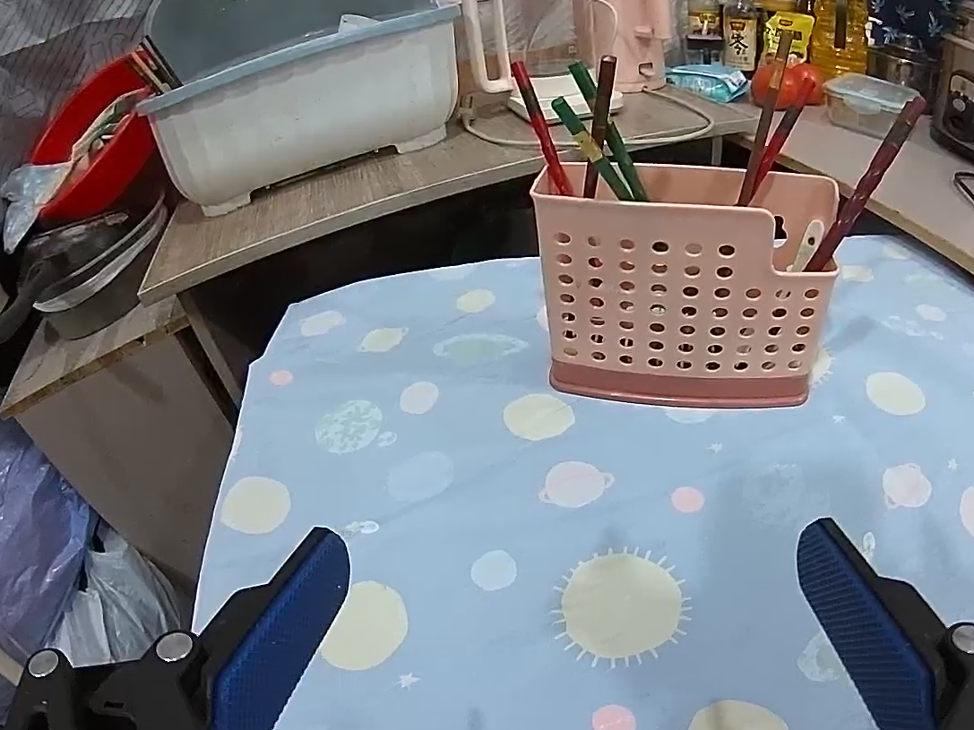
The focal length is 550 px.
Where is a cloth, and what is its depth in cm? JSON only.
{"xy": [579, 678], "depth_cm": 23.6}
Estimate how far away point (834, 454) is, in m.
0.328
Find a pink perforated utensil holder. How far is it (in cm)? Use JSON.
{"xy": [674, 298], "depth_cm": 32.5}
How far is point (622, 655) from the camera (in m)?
0.244
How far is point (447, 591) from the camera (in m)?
0.276
